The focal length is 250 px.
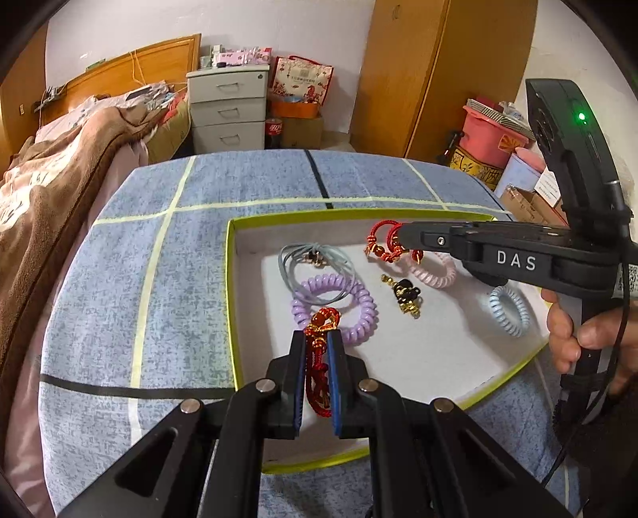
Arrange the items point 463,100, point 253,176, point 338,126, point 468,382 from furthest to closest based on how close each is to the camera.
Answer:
1. point 338,126
2. point 463,100
3. point 253,176
4. point 468,382

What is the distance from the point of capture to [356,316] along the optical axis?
0.153m

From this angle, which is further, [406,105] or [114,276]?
[406,105]

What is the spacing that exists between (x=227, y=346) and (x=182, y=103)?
1.294 m

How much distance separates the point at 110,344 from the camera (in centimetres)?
11.5

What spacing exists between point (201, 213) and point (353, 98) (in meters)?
1.687

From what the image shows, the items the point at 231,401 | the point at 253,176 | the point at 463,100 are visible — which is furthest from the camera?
the point at 463,100

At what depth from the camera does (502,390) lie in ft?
0.425

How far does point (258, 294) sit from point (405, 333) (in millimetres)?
101

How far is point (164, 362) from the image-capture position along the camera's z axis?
0.119m

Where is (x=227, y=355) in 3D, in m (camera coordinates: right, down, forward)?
(-0.051, 0.047, 0.130)

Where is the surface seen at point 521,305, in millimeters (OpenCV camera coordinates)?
(202, 30, 176)

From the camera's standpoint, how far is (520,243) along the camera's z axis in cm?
7.2

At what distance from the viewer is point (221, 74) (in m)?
0.775

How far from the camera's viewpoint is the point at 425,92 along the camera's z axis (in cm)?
71.2

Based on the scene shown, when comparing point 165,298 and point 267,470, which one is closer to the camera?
point 267,470

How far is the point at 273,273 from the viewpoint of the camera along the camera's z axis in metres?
0.171

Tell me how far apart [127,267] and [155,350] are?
8.1 centimetres

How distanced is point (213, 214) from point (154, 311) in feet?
0.344

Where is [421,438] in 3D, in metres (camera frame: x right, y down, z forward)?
(0.035, 0.055, 0.063)

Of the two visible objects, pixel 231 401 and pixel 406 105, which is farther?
pixel 406 105

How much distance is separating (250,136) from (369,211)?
1.195 meters

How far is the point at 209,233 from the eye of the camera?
0.189 meters
